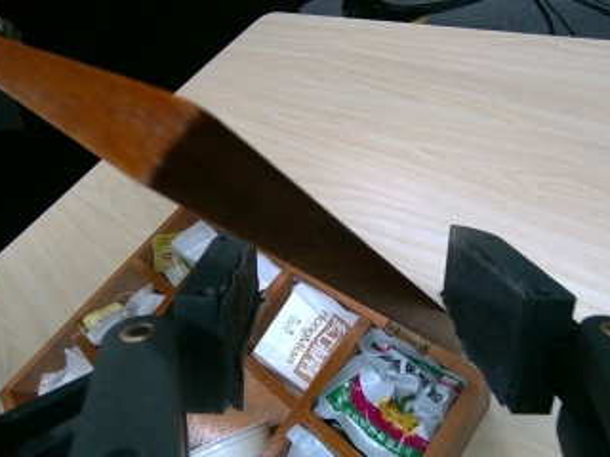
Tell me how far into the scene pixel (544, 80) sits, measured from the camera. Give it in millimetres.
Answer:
349 millimetres
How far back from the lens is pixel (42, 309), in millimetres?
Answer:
410 millimetres
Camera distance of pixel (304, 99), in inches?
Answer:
18.0 inches
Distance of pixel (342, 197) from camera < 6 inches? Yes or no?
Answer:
No
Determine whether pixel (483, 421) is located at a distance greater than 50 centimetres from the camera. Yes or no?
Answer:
No
